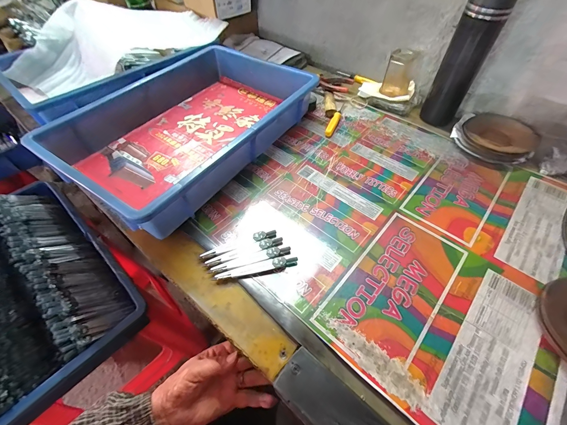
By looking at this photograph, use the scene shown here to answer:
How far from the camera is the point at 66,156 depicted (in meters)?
0.493

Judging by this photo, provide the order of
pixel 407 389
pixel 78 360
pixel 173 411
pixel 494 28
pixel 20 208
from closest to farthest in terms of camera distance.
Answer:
pixel 407 389 < pixel 173 411 < pixel 78 360 < pixel 494 28 < pixel 20 208

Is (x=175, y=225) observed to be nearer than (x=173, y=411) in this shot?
No

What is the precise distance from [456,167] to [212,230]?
435 mm

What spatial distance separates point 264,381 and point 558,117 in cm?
64.4

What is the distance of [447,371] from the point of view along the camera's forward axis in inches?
11.10

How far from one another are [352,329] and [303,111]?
42.1cm

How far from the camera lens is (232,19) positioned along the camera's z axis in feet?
2.231

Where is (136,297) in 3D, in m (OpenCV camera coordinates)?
(-0.244, 0.142, 0.441)

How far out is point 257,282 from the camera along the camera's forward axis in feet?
1.122

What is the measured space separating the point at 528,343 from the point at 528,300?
0.186 feet

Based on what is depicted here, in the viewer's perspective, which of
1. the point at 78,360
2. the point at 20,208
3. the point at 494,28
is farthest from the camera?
the point at 20,208

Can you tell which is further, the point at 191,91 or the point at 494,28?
the point at 191,91

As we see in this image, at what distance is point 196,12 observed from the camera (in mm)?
691

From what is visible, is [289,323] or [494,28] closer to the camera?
[289,323]

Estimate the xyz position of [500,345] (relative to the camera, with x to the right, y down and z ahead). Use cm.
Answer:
(24.2, 14.9, 29.6)

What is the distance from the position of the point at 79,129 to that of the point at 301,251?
436 mm

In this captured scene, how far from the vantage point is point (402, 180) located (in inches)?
17.99

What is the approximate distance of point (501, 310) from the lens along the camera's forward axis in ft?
1.052

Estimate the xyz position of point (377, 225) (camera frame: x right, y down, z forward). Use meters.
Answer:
(0.140, 0.019, 0.399)

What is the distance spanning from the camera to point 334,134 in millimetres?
534

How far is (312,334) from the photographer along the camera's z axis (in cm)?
30.3

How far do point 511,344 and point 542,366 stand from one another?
0.030 meters
